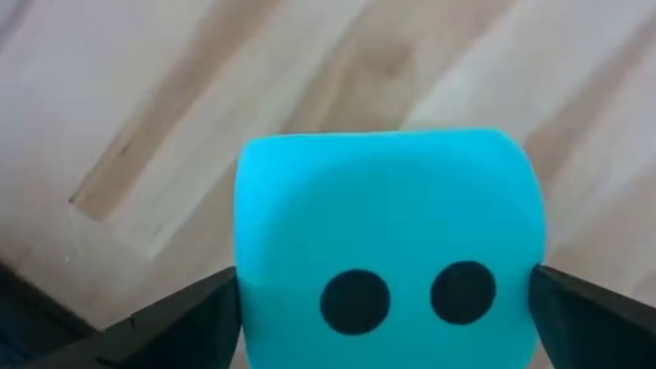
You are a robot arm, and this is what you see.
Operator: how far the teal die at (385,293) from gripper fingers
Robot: 1.2 cm from the fingertips.
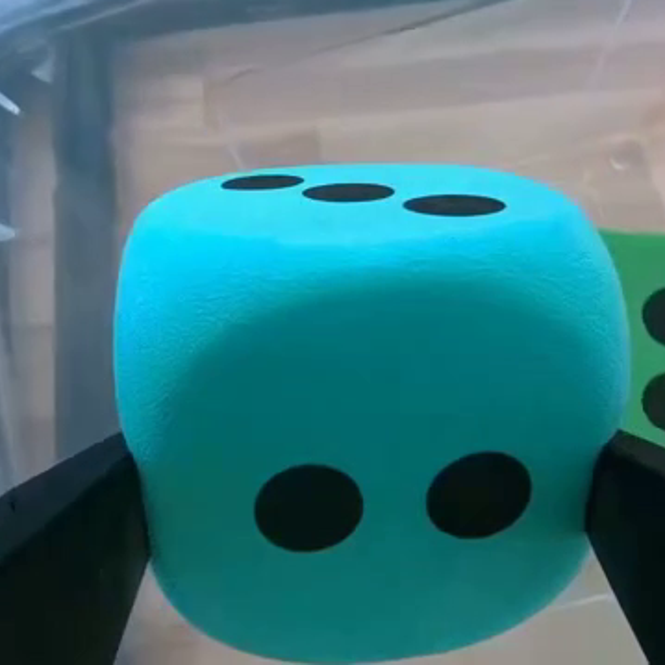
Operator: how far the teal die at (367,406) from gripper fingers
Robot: 3.0 cm from the fingertips.
